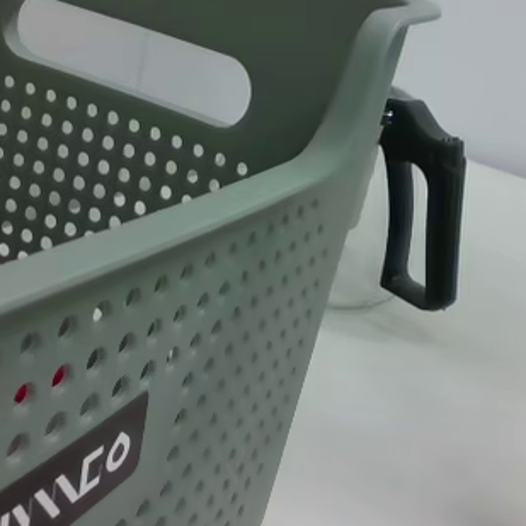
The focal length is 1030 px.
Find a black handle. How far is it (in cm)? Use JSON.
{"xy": [414, 138], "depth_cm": 52.0}
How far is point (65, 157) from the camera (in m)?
0.419
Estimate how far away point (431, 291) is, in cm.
53.0
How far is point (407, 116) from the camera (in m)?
0.522
